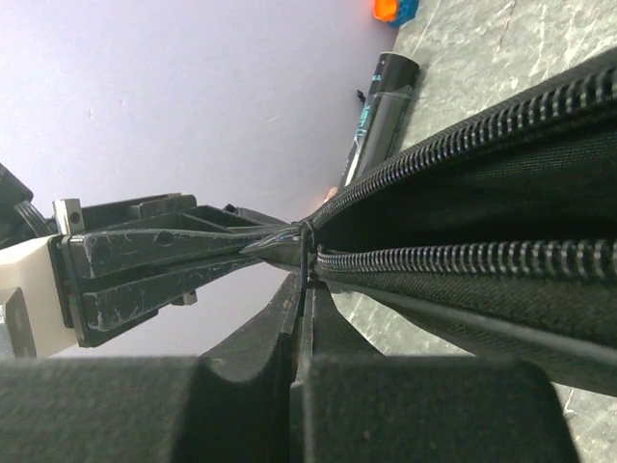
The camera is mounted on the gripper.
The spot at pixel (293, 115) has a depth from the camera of 77.5 cm.
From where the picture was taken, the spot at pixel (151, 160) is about 70.5 cm away.
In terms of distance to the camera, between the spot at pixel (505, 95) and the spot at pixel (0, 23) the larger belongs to the spot at pixel (0, 23).
